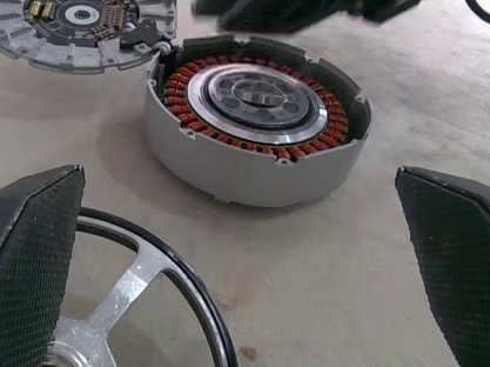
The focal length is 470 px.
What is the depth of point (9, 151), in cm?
17.0
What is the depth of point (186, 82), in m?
0.18
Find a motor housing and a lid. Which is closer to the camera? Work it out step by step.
Motor housing: at (233, 160), depth ≈ 15.1 cm
Lid: at (9, 11), depth ≈ 19.4 cm
Depths: 15.1 < 19.4
Answer: motor housing
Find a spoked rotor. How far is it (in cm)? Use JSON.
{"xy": [120, 299], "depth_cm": 10.1}
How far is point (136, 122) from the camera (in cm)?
19.5
